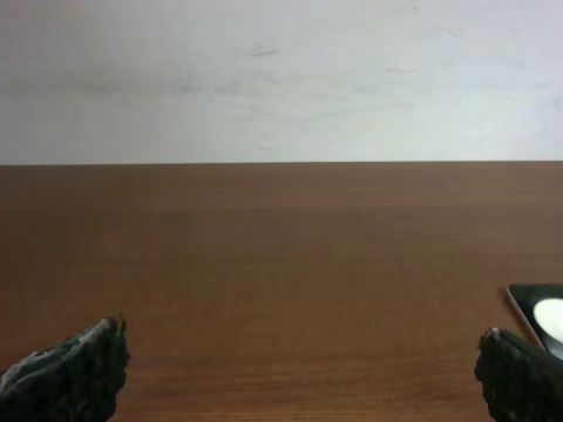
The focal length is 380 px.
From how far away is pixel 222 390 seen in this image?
0.27 metres

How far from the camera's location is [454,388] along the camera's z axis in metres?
0.26

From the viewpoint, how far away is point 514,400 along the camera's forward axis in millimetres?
80

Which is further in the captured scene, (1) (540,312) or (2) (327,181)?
(2) (327,181)

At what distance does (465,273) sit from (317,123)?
324 millimetres

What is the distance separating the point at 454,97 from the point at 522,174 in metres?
0.16

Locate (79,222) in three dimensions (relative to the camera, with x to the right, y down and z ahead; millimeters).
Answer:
(-248, 14, 488)

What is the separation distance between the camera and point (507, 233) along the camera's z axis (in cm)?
43.0

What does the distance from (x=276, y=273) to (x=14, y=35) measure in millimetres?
496

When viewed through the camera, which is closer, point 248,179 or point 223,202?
point 223,202

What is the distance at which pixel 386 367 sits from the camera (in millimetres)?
283

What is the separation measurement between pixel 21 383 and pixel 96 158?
0.63 m

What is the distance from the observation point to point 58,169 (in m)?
0.63

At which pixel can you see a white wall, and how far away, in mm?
(310, 70), 552 mm

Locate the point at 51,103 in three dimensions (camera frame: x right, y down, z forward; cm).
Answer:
(-34.2, -16.0, 59.3)

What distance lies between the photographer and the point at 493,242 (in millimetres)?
417

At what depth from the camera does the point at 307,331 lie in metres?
0.32

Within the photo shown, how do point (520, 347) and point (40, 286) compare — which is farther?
point (40, 286)
